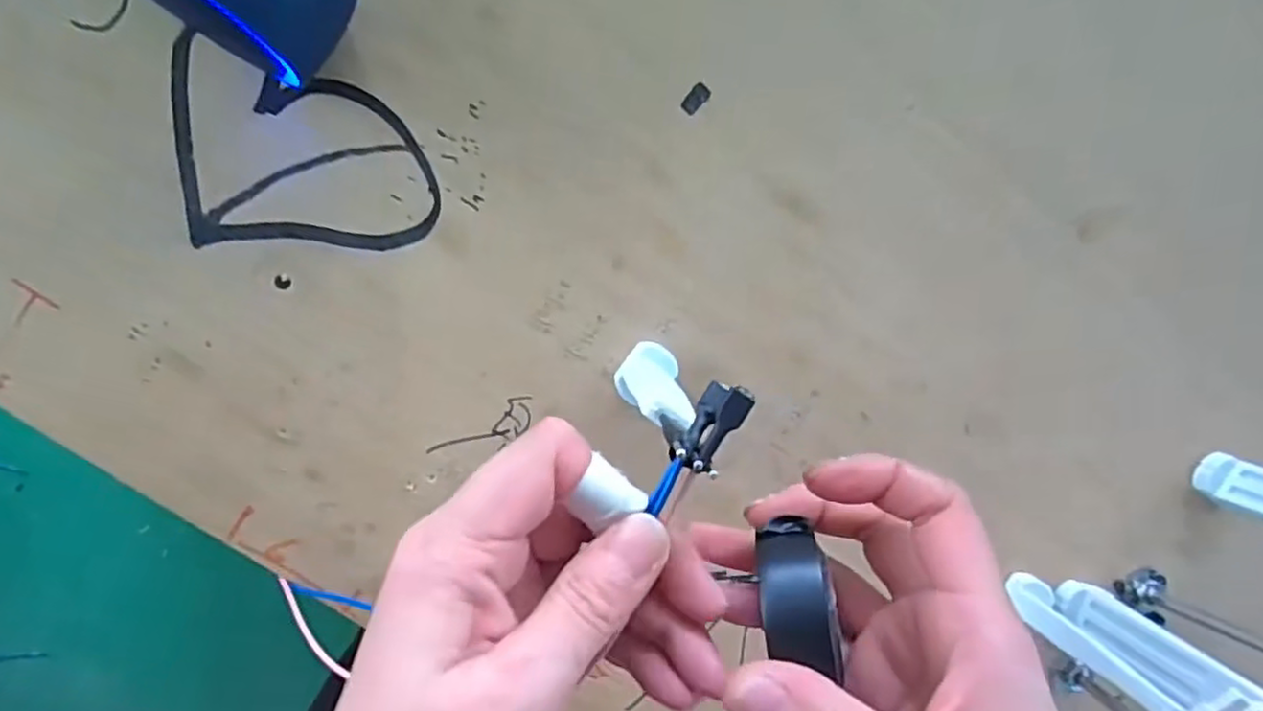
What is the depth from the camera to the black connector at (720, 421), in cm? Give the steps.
Opposite edges: (738, 386), (687, 465)
True span across the view ≈ 2.6 cm
Span in pixels = √((738 − 687)² + (465 − 386)²) = 94 px
Focal length ≈ 690 px
Distance from the camera = focal length × true span / span in pixels = 690 × 2.6 / 94 = 19.1 cm
